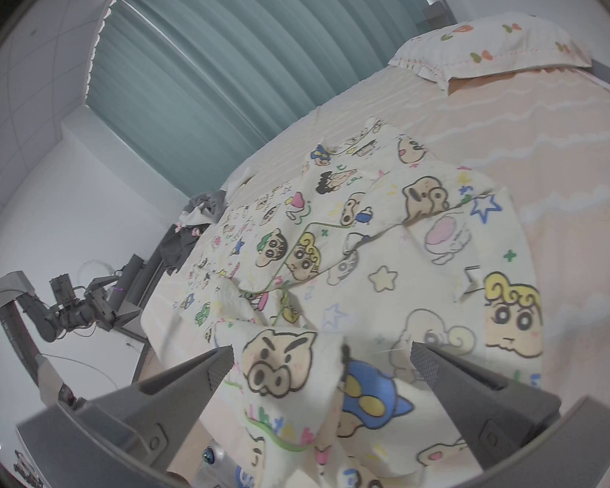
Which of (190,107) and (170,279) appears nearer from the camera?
(170,279)

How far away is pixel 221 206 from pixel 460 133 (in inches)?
30.18

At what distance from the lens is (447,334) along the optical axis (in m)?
0.082

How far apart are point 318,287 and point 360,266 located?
46 mm

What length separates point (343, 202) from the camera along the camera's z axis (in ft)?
0.732

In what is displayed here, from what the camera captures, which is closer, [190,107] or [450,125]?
[450,125]

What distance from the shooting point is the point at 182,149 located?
1821mm

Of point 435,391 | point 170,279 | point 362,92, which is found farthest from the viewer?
point 170,279

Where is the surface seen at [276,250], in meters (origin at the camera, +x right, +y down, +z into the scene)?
(-0.036, 0.008, 0.238)

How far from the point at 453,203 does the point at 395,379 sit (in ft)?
0.426

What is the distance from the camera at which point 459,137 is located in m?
0.164

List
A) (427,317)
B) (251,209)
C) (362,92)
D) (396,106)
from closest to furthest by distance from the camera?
1. (427,317)
2. (396,106)
3. (251,209)
4. (362,92)

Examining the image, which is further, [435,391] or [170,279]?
[170,279]

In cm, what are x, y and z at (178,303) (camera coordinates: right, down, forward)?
(-32.4, 14.6, 42.0)

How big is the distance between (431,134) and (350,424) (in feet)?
1.008

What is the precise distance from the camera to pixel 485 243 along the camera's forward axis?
89 mm

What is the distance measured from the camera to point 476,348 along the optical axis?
6.7 centimetres

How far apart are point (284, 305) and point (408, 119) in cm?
33.7

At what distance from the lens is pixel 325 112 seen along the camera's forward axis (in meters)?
0.752

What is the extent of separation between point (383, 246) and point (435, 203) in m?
0.055

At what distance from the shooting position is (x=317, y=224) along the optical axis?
0.200m

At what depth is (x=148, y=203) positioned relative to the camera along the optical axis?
211.3cm

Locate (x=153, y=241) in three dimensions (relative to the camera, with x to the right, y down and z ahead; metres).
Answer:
(-2.050, -0.057, 2.190)
